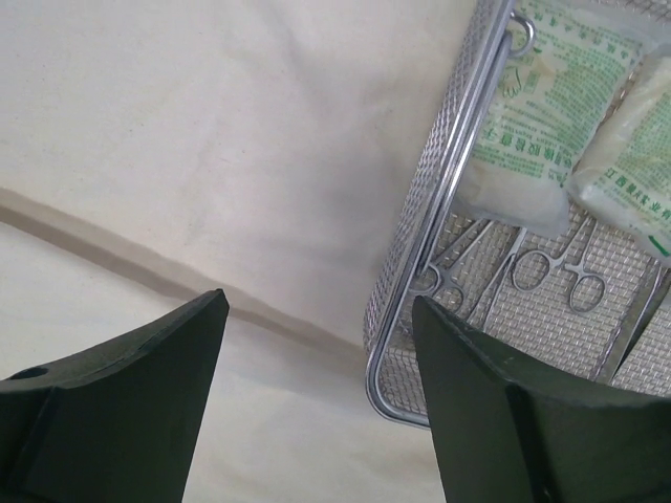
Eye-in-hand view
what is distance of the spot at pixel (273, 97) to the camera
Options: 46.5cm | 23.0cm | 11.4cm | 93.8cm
23.0cm
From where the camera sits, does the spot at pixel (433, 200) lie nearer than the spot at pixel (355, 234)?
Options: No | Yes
Yes
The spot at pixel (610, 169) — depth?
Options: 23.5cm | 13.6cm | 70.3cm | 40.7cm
23.5cm
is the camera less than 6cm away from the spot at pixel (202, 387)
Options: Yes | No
No
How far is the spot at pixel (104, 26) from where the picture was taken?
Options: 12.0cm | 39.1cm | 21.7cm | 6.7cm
21.7cm
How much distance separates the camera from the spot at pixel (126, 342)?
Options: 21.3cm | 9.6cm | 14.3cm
9.6cm
